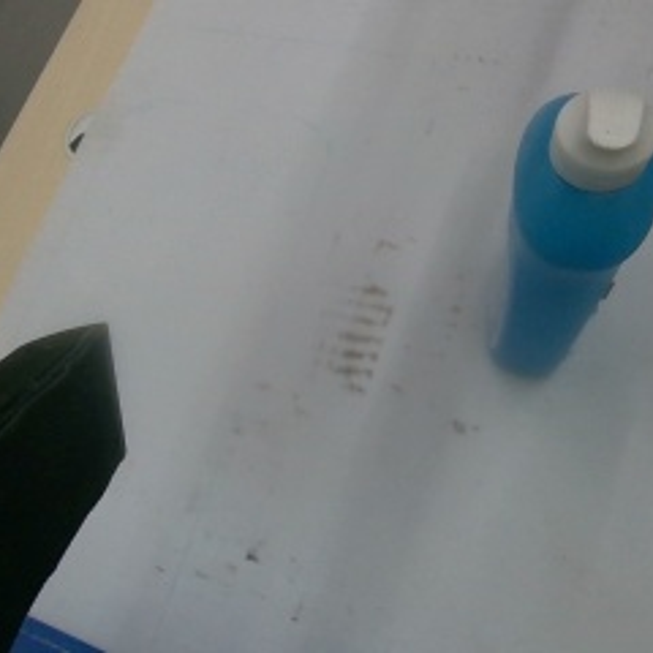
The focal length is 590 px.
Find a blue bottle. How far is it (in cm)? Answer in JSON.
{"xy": [589, 172], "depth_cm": 19.3}
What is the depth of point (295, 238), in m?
0.412
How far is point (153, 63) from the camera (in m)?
0.484
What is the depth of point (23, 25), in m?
1.525
